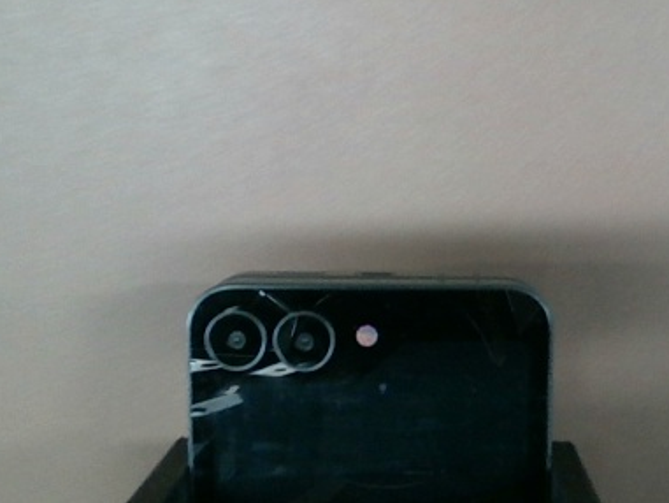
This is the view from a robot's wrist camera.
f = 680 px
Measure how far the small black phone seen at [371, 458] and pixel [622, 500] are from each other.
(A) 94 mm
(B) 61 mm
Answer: A
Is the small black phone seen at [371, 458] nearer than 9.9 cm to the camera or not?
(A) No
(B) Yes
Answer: A
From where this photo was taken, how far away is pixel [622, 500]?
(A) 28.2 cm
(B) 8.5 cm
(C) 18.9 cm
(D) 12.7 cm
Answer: C
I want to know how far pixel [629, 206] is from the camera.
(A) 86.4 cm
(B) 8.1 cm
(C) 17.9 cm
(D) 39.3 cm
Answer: C
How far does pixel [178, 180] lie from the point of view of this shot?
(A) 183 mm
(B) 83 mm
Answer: A
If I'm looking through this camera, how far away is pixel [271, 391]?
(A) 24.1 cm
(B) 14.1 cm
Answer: B
